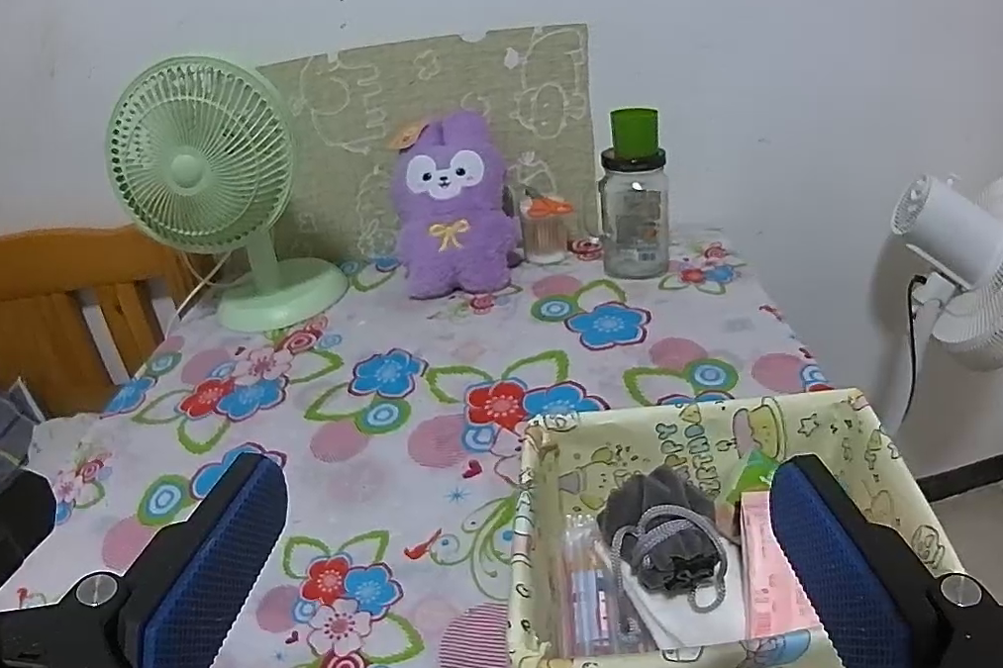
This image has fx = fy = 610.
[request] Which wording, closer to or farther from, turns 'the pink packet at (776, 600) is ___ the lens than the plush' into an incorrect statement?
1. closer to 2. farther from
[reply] 2.
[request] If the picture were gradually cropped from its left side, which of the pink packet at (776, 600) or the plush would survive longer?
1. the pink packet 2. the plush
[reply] 1.
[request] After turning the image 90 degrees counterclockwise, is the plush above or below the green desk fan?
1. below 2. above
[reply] 2.
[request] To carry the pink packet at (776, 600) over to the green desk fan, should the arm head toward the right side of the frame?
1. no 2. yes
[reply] 1.
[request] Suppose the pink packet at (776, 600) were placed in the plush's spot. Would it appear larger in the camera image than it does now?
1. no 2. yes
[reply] 1.
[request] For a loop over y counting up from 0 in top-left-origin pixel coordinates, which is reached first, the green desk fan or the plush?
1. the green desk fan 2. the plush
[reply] 1.
